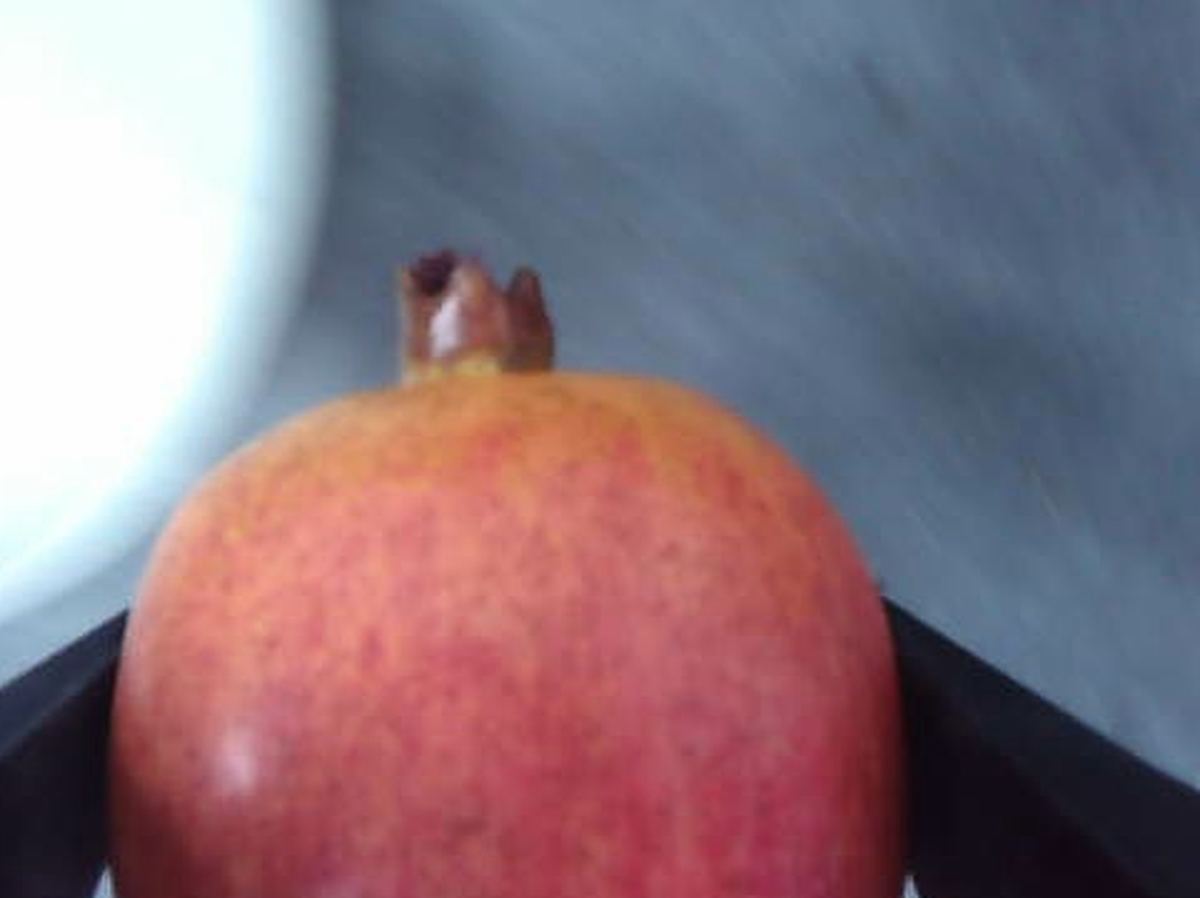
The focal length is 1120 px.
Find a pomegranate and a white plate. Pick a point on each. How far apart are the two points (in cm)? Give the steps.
Pomegranate: at (507, 682), depth: about 8.3 cm
White plate: at (8, 41), depth: about 19.8 cm
Gap across the image: about 11.8 cm
Depth gap = 19.8 - 8.3 = 11.5 cm
Straight-line distance = sqrt(gap across the image^2 + depth gap^2) = sqrt(11.8^2 + 11.5^2) = 16.5 cm
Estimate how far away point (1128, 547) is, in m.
0.185
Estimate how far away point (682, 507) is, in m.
0.092
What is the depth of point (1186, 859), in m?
0.071
